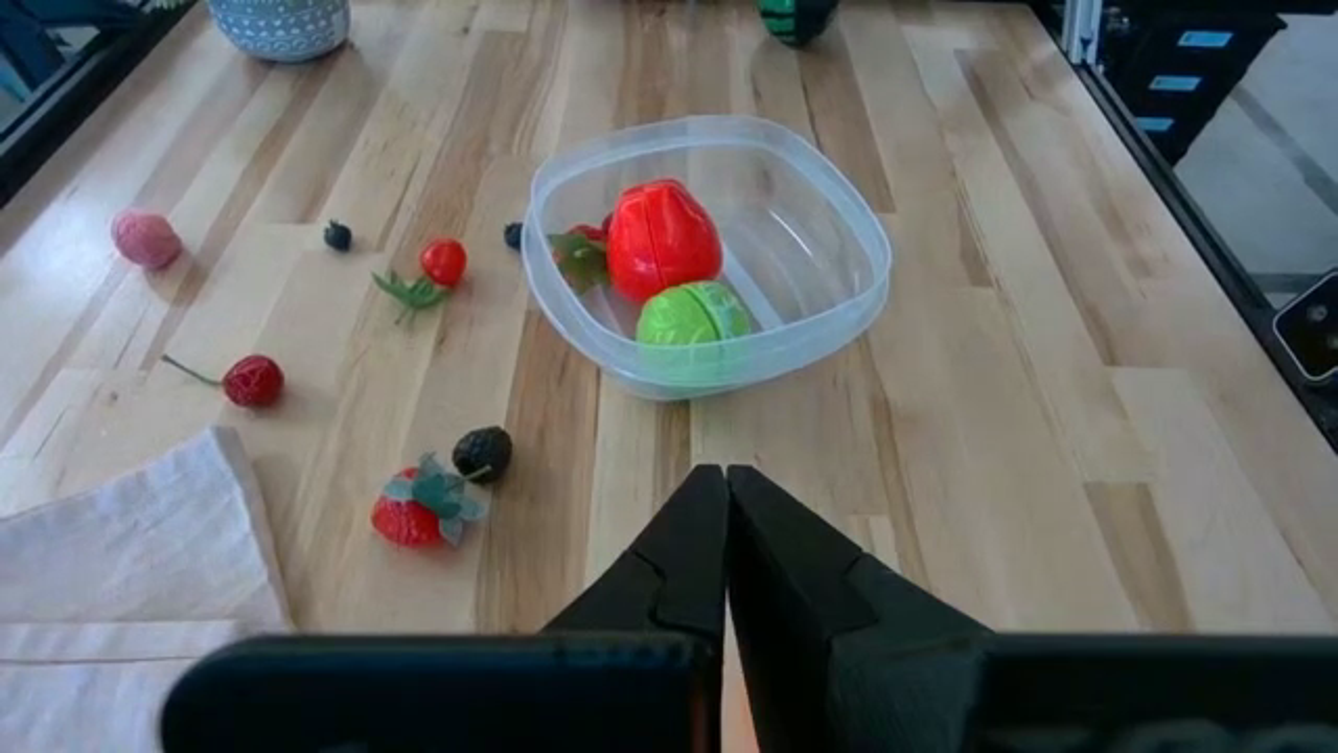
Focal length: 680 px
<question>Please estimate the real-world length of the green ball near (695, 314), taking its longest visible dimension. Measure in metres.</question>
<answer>The longest measurement of the green ball near (695, 314) is around 0.048 meters.</answer>
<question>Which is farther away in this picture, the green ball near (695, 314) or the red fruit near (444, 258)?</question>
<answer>Comparing the green ball near (695, 314) with the red fruit near (444, 258), the object at greater depth is the red fruit.</answer>
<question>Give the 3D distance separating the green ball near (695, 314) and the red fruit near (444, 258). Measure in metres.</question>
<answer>The Euclidean distance from the green ball near (695, 314) to the red fruit near (444, 258) measures 0.151 meters.</answer>
